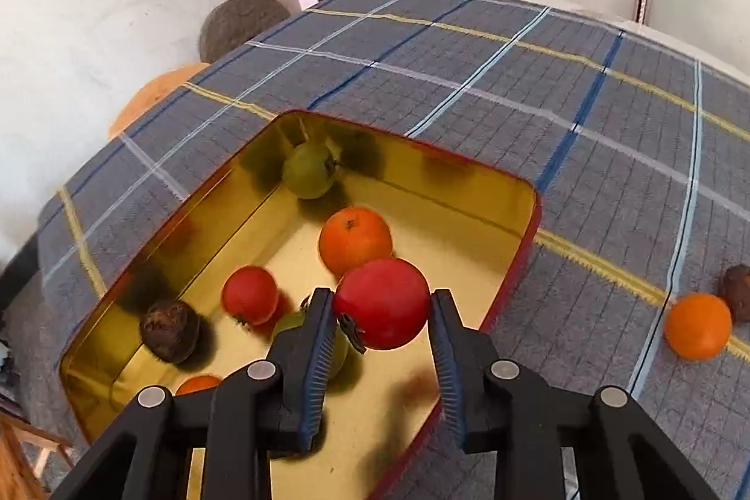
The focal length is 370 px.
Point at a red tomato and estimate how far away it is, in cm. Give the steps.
Location: (384, 294)
Endpoints: (355, 269), (417, 334)
Span in the image = sqrt((417 - 355)**2 + (334 - 269)**2) = 90 px
Real span ~ 2.8 cm
Depth = focal length * real span / span in the image = 370 * 2.8 / 90 = 11.5 cm
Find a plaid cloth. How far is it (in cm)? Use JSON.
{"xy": [672, 174], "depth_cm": 20.8}
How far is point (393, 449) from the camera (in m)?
0.14
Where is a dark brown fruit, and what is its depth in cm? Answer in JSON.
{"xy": [170, 324], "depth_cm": 17.8}
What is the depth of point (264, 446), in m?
0.06
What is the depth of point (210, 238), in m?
0.23
